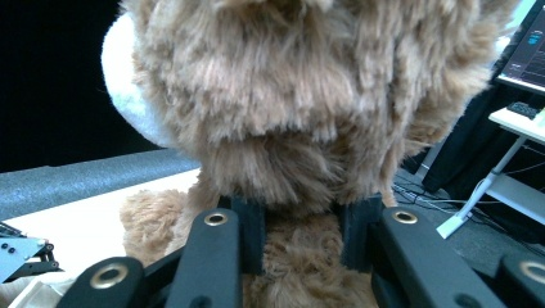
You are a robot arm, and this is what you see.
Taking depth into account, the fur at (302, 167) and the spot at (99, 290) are 4.8 cm apart.
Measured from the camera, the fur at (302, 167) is 6.8 cm away.
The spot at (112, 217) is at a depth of 46.3 cm.
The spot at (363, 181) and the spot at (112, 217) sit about 49.8 cm from each other.
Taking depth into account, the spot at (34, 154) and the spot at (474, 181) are 251.7 cm apart.
